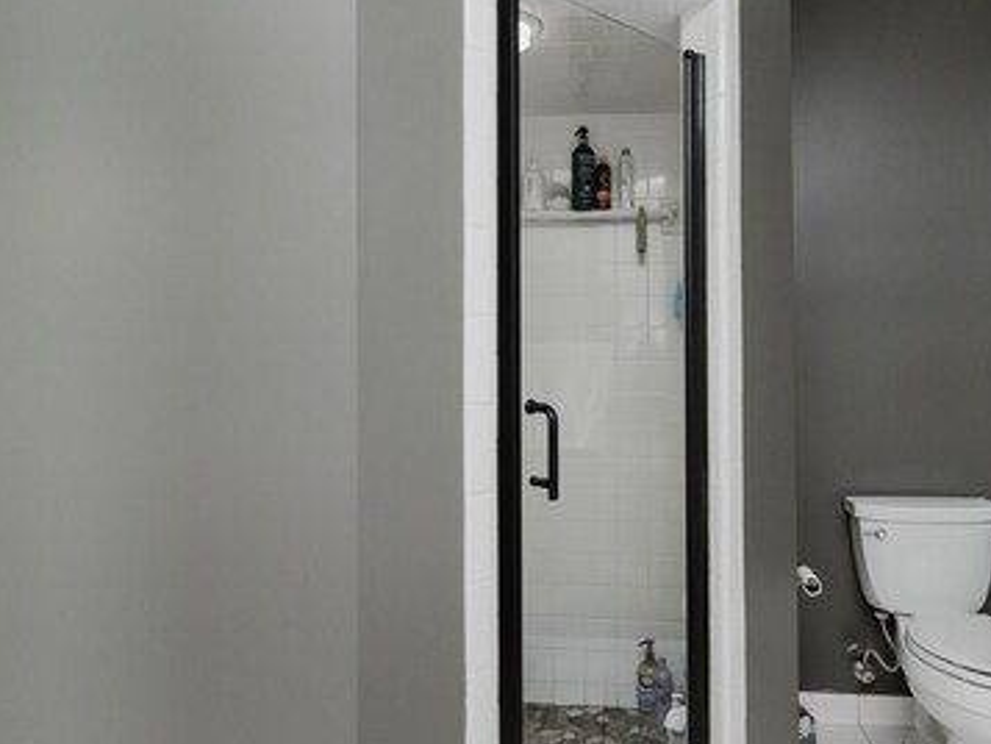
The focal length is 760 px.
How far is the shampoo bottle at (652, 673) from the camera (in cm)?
209.4
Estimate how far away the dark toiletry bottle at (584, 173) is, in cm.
212.5
